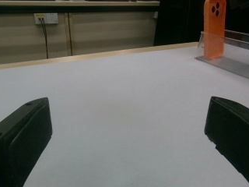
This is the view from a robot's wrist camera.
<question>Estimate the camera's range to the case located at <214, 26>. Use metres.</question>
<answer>About 0.473 metres.</answer>
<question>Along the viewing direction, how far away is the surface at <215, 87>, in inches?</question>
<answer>Close to 13.8 inches.</answer>
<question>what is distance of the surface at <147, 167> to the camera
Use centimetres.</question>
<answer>18.1 centimetres.</answer>
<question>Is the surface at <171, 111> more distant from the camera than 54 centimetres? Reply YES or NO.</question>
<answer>NO</answer>
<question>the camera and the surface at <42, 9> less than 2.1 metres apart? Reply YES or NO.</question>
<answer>YES</answer>
